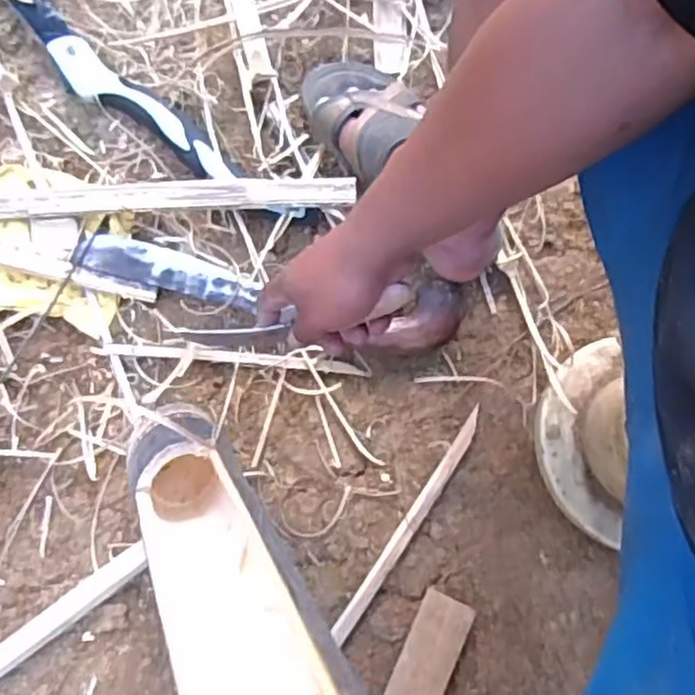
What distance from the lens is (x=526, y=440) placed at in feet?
2.29

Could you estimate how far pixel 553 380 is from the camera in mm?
675

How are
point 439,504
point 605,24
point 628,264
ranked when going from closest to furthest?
point 605,24 < point 628,264 < point 439,504

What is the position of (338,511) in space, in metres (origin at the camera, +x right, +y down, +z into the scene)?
(-0.009, 0.150, 0.698)

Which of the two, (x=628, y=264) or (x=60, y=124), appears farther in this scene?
(x=60, y=124)

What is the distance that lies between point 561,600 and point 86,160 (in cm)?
63.3

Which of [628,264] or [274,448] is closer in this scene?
[628,264]

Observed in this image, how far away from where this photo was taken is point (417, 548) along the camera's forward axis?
2.260 feet

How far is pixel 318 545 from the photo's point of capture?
69.4 centimetres

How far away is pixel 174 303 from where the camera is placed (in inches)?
27.79

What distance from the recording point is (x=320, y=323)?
50.0 cm

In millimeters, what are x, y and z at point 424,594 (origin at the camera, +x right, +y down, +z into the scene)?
(69, 218, 676)

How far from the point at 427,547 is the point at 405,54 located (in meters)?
0.50

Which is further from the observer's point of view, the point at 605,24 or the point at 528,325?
the point at 528,325

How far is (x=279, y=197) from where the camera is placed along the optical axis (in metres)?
0.69

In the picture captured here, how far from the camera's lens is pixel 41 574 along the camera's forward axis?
678mm

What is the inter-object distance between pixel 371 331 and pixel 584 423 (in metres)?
0.24

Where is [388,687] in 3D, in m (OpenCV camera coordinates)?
(0.035, 0.291, 0.659)

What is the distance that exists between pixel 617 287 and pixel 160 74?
1.699ft

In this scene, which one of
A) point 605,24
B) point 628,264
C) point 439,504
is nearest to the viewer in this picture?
point 605,24

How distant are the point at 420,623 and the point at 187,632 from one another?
250 mm

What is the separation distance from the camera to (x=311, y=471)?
0.71m

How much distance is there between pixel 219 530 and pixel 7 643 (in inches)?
9.73
